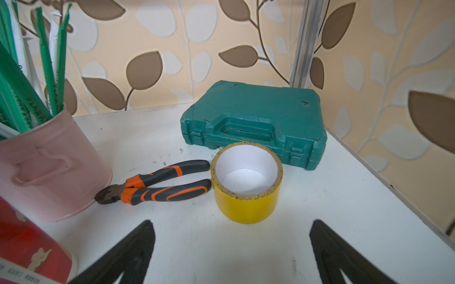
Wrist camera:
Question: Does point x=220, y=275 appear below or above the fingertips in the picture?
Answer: below

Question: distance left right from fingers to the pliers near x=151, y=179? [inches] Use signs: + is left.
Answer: 4.7

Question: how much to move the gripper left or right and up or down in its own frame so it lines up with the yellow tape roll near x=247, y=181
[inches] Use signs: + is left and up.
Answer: -0.9, -2.8

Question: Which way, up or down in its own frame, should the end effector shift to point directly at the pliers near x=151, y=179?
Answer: down

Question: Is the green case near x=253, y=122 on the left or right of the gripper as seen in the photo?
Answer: right

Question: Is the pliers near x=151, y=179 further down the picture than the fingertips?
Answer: no

